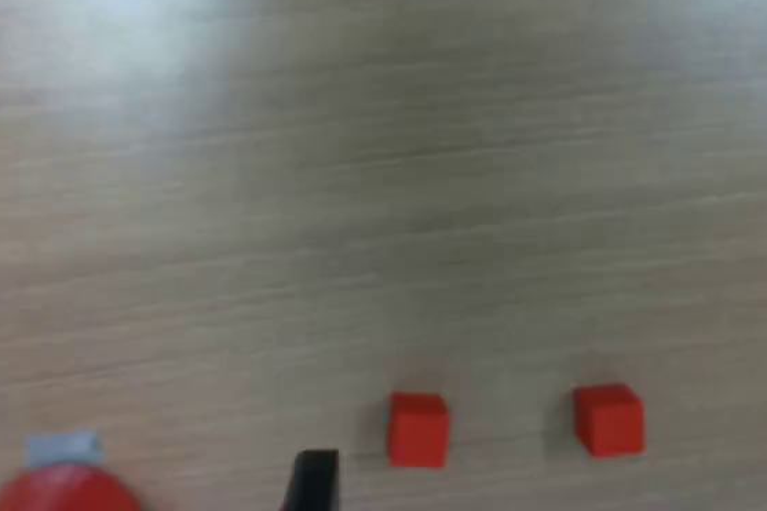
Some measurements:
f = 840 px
breadth of the tiny red cube at pixel column 422, row 418 (centimeters):
3
the small pale blue scrap at pixel column 66, row 448 to the tiny red cube at pixel column 422, row 418 dist (centimeters):
17
